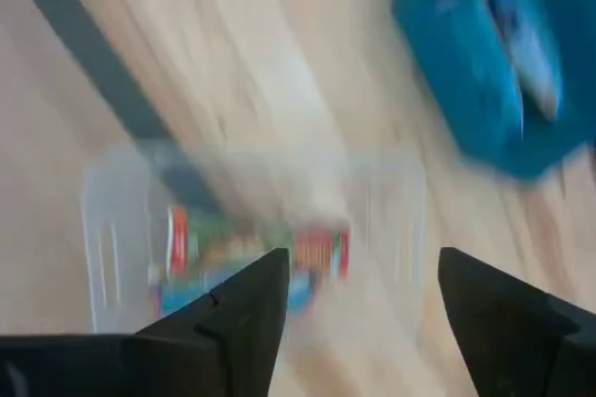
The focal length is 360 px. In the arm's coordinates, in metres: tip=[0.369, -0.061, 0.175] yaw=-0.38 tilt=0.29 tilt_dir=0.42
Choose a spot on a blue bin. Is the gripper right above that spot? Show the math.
Blue bin: pixel (511, 82)
Going straight down, the gripper lands at: (298, 188)
Offset right in the picture ≈ 0.168 m
Offset up in the picture ≈ 0.086 m
Picture right, in the arm's axes = (cos(yaw), sin(yaw)) = (cos(-0.38), sin(-0.38)) = (0.929, -0.371)
Picture up, in the arm's axes = (-sin(yaw), cos(yaw)) = (0.371, 0.929)
Move = offset right * picture right + offset up * picture up = 0.168 * (0.929, -0.371) + 0.086 * (0.371, 0.929) = (0.188, 0.018) m
Target = tip + move = (0.369, -0.061) + (0.188, 0.018) = (0.557, -0.043) m
Distance to move = sqrt(0.188^2 + 0.018^2) = 0.189 m
Lined up (within 0.02 m)? 0.189 >= 0.02, so no
